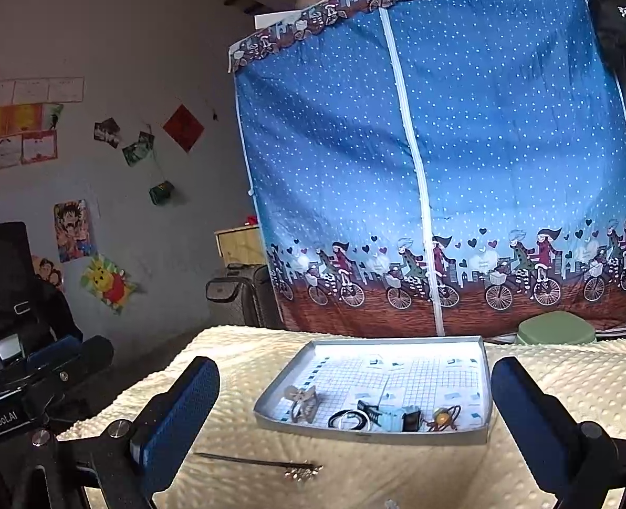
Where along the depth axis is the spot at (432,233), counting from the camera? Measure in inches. Approximately 40.0 inches.
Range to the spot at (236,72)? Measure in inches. Approximately 53.9 inches.
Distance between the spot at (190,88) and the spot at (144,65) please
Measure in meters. Around 0.532 meters, point to point.
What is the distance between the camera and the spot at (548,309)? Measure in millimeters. Roughly 859 millimeters from the viewpoint.
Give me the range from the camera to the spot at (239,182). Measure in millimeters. I'd say 3045 millimeters.
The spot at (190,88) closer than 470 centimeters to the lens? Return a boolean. True
